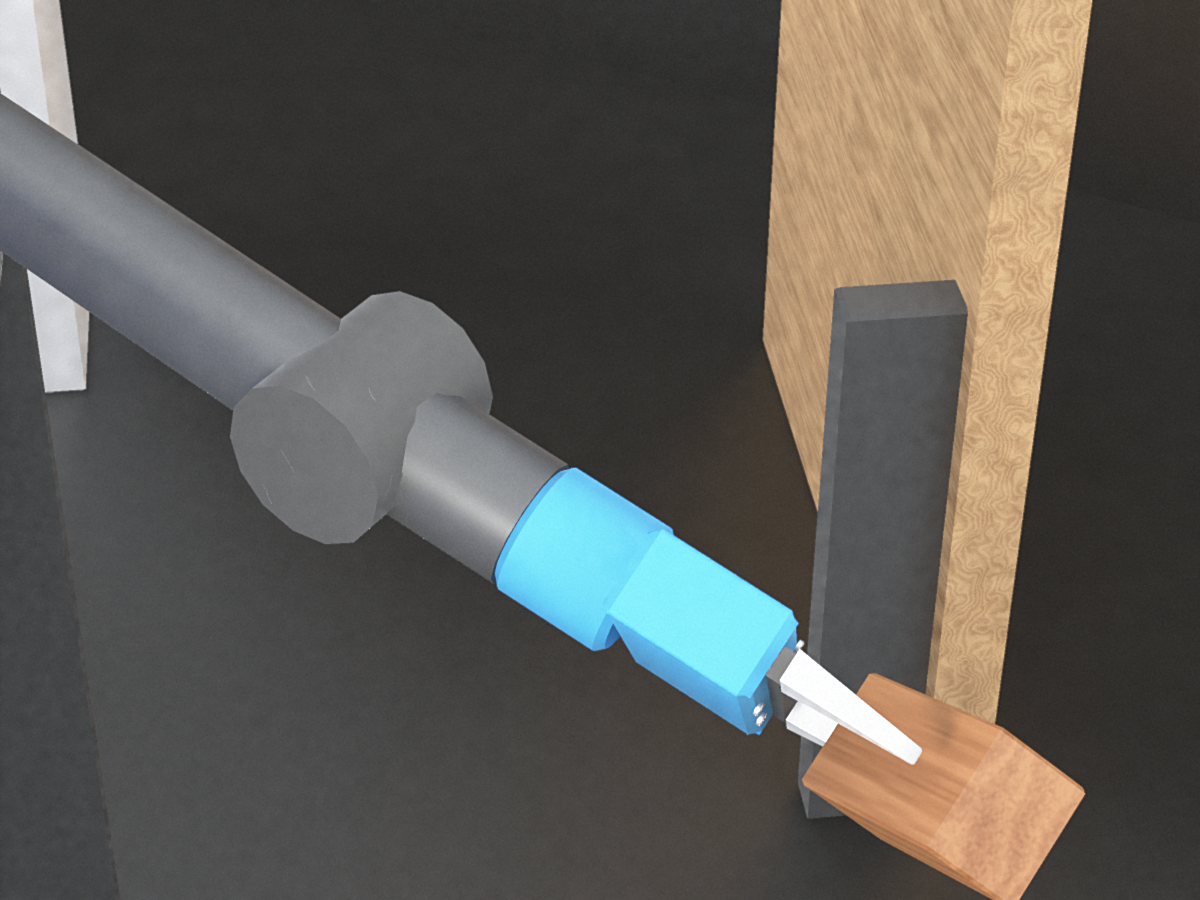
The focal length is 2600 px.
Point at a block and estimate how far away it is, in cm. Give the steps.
Pixel: (950, 791)
Opposite edges: (903, 850), (984, 720)
Size in the image = sqrt((984 - 903)^2 + (850 - 720)^2) = 153 px
Actual size: about 5.1 cm
Distance = focal length * actual size / size in the image = 2600 * 5.1 / 153 = 86.7 cm
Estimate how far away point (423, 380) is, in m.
0.877
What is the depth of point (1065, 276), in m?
3.074
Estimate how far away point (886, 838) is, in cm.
87.2
